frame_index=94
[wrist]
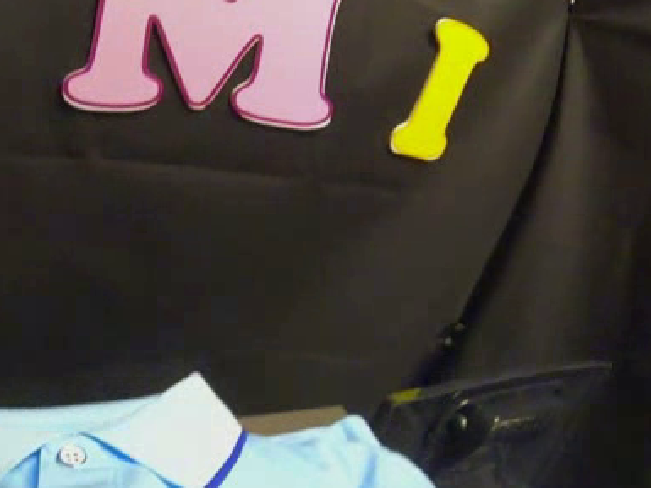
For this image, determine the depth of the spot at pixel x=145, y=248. approximately 27.5 in
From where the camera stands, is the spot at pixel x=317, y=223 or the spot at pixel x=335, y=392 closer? the spot at pixel x=317, y=223
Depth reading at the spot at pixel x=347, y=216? approximately 35.3 in
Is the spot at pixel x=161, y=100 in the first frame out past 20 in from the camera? yes
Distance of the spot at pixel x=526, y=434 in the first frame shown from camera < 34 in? yes
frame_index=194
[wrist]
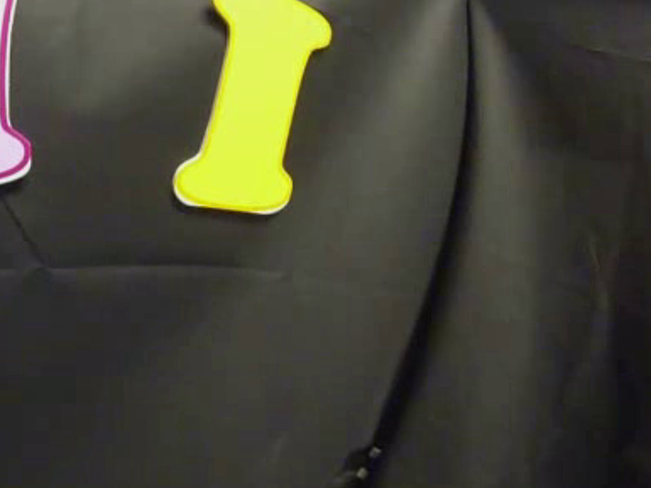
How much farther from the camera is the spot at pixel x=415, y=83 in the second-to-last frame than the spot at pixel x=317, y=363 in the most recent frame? 5.1 in
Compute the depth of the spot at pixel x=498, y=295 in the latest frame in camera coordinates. approximately 29.6 in
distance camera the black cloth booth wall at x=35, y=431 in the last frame approximately 19.6 in
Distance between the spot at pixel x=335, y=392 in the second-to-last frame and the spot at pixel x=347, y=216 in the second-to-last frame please approximately 17.4 in
